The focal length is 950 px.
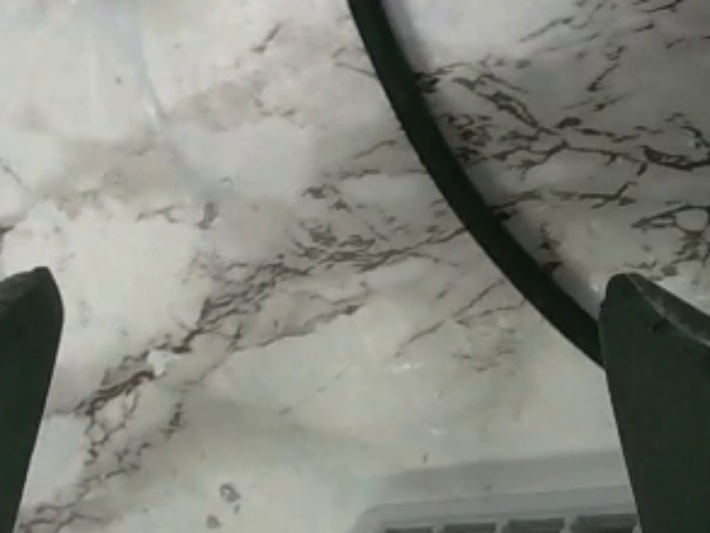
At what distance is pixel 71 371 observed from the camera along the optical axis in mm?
249

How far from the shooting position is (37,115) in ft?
0.726

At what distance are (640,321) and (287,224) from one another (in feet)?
0.303

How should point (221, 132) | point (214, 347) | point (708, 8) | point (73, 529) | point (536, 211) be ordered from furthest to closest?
1. point (73, 529)
2. point (214, 347)
3. point (221, 132)
4. point (536, 211)
5. point (708, 8)

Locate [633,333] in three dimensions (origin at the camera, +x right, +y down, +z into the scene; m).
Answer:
(0.038, 0.009, 0.132)

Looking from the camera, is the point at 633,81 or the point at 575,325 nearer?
the point at 633,81

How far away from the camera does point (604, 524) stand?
0.604ft

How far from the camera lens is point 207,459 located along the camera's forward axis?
24.0 centimetres

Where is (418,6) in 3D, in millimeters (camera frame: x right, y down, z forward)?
(12, -48, 172)

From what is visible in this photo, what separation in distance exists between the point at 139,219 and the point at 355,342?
0.191 feet

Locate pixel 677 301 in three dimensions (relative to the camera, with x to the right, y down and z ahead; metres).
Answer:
(0.043, 0.005, 0.128)

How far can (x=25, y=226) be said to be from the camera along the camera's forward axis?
23.7 cm

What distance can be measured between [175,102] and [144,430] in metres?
0.088

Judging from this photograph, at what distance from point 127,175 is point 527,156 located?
9.4cm

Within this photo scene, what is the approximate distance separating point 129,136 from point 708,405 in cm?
14.7

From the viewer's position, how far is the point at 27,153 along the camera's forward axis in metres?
0.227

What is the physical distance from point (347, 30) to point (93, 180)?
0.253ft

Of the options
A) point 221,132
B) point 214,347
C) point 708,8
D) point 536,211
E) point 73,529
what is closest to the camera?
point 708,8

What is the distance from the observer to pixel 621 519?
0.605 ft

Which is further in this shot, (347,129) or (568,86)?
(347,129)

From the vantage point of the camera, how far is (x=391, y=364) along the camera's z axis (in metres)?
0.205

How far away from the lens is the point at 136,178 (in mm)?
216
